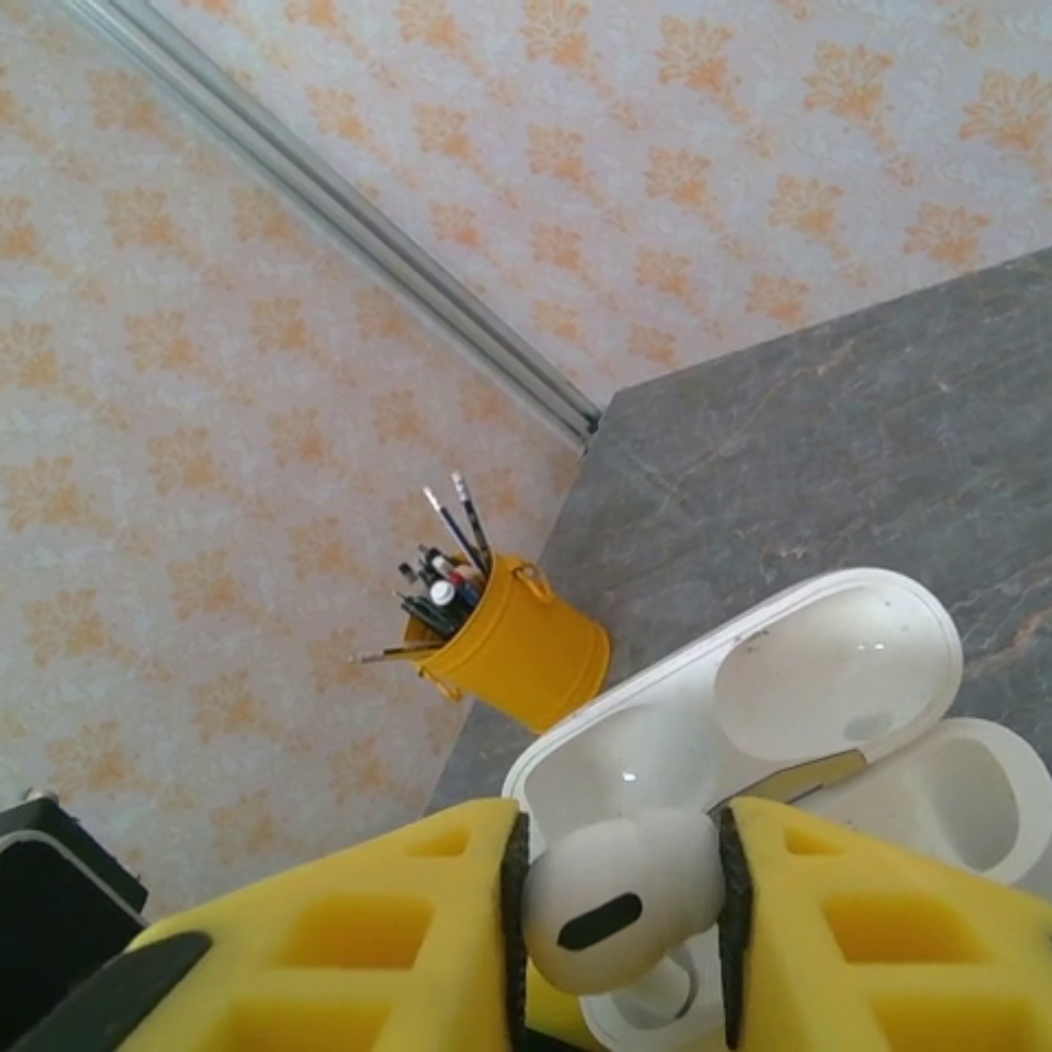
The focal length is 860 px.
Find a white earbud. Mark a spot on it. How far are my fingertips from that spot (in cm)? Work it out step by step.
Where the fingertips would meet: at (632, 841), depth: about 9.3 cm
White earbud: at (623, 888), depth: about 8.5 cm
Ahead = object depth - fingertip depth = 8.5 - 9.3 = -0.8 cm
Right of the fingertips: about -0.1 cm
Down from the fingertips: about 0.2 cm
Distance = sqrt(ahead^2 + right^2 + down^2) = sqrt((-0.8)^2 + (-0.1)^2 + 0.2^2) = 0.8 cm
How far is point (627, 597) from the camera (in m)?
0.65
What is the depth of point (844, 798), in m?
0.10
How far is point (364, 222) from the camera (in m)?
0.76
